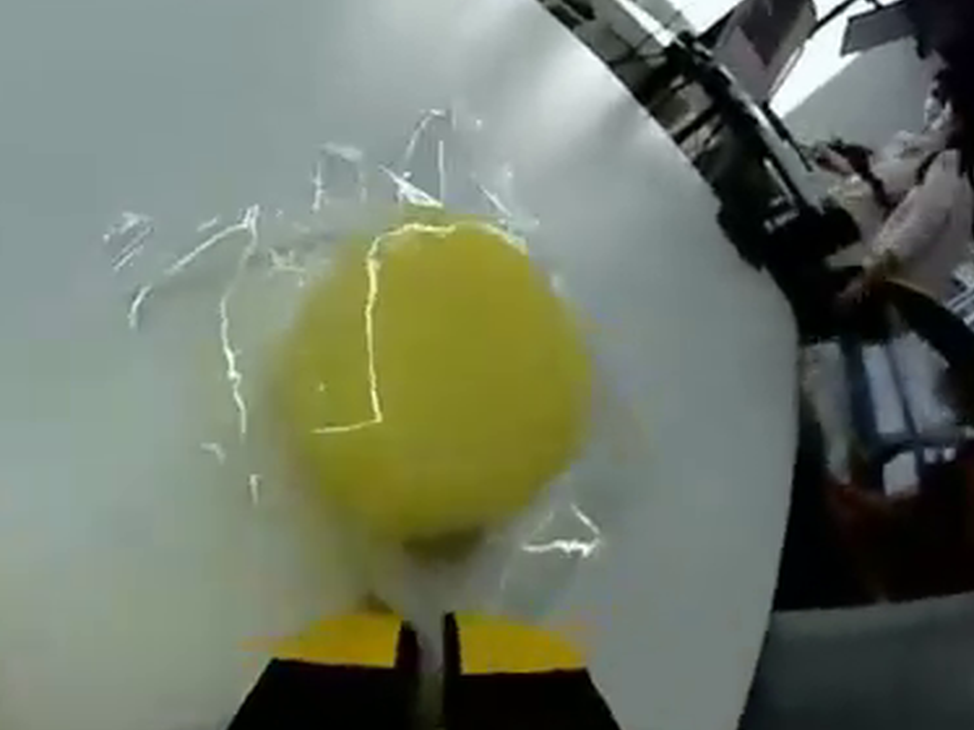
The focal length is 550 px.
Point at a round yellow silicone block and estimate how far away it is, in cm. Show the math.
Location: (436, 379)
Edge pixels: (342, 258), (523, 510)
Apparent size = sqrt((523 - 342)**2 + (510 - 258)**2) = 310 px
Actual size ~ 7.1 cm
Depth = focal length * actual size / apparent size = 550 * 7.1 / 310 = 12.6 cm
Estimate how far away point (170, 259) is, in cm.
13.9
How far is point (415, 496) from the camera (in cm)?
11.5
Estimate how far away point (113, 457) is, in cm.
10.6
